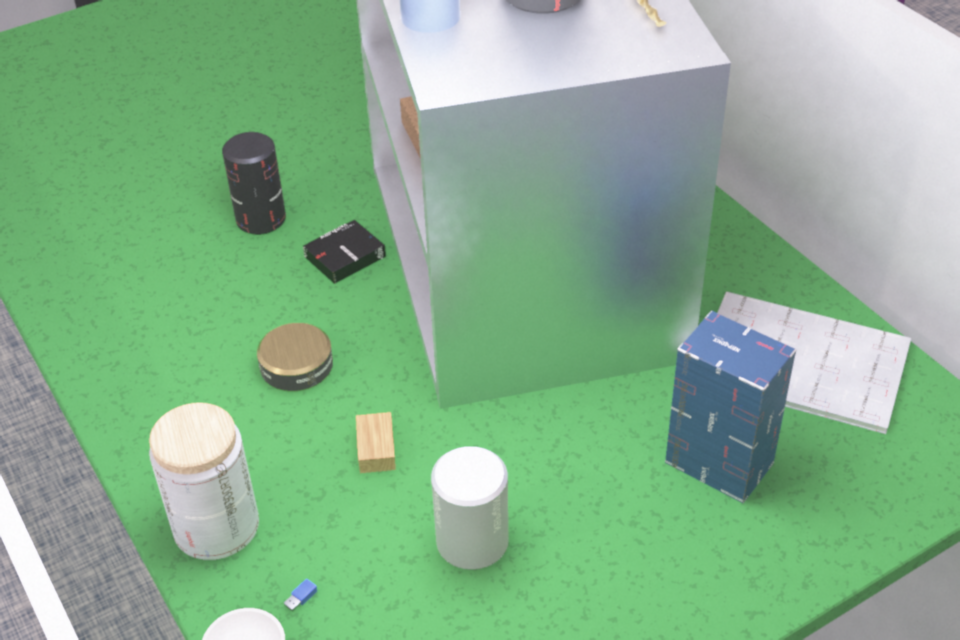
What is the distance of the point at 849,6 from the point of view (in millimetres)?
1490

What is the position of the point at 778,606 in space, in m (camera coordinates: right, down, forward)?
(0.291, 0.280, 1.289)

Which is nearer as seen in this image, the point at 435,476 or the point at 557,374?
the point at 435,476

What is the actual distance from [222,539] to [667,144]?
0.592 meters

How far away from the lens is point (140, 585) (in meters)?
2.443

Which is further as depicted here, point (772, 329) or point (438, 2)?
point (772, 329)

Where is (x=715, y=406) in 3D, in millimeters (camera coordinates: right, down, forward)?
(235, 86, 1316)

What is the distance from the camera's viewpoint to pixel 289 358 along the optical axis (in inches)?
59.10

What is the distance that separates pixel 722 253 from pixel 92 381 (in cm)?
78.3

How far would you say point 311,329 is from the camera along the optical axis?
1.535 metres

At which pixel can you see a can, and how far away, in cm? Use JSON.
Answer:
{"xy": [295, 357], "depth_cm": 150.2}

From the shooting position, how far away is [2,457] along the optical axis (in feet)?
8.781

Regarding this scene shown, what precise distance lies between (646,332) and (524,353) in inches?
5.55

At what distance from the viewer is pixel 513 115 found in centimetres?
123.4

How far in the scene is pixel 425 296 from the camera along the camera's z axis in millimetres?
1596

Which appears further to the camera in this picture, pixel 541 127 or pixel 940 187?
pixel 940 187

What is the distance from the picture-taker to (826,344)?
1.532 meters

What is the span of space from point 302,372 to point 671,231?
442 mm
